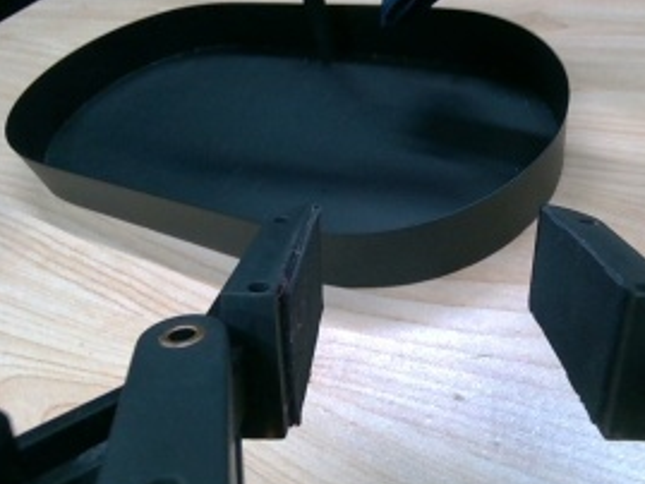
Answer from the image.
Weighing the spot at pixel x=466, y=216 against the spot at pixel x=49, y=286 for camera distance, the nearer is the spot at pixel x=466, y=216.
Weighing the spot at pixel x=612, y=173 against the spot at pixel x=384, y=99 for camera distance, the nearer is the spot at pixel x=612, y=173.
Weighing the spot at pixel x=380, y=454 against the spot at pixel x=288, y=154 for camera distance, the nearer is the spot at pixel x=380, y=454.
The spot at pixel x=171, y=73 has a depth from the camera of 35cm.
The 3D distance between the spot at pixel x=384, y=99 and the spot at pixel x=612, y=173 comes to 12cm.
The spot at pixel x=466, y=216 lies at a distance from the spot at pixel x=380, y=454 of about 8cm.
